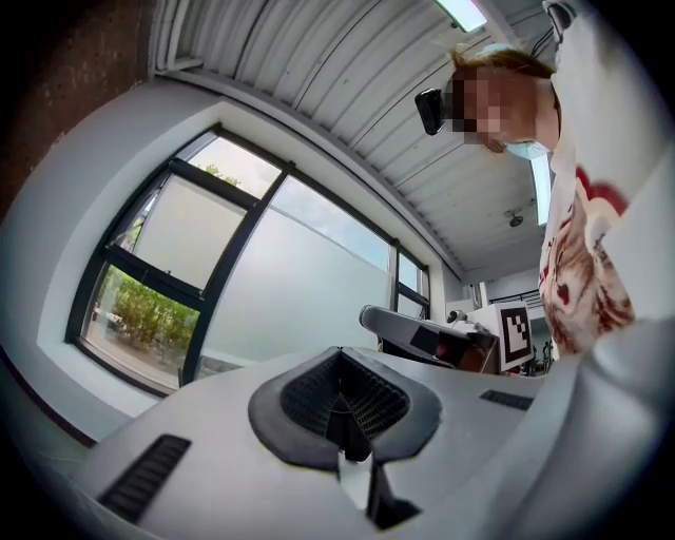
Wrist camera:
Prompt: What is the distance between the camera and the spot at pixel (363, 229)?
Response: 6.6 feet

Prompt: Could you figure out which of the spot at pixel (328, 226) and the spot at pixel (463, 271) is farther away?
Response: The spot at pixel (463, 271)

Prompt: Please estimate how far the spot at pixel (283, 203) lies from the spot at pixel (248, 187).
Response: 1.2 feet

Prompt: The spot at pixel (386, 336) vs the spot at pixel (283, 203), which is nearer the lens?
Response: The spot at pixel (386, 336)

Prompt: Let me know the depth of the spot at pixel (290, 251).
Response: 4.5 feet

